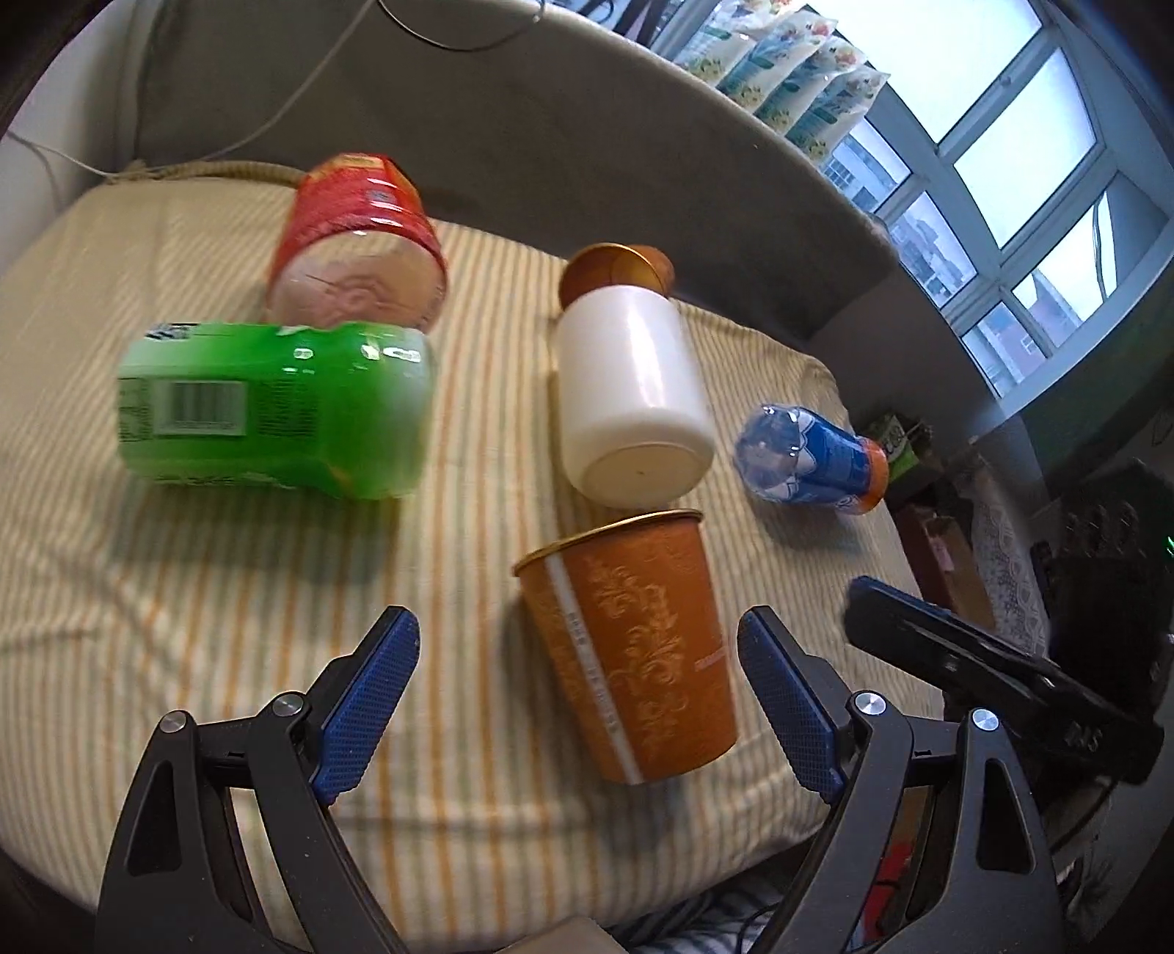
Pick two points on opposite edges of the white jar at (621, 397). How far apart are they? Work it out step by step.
Actual size ≈ 6.6 cm
Edges: (559, 402), (704, 392)
Size in the image = √((704 − 559)² + (402 − 392)²) = 145 px
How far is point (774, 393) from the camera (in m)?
0.383
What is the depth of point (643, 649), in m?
0.128
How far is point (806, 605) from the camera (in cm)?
25.7
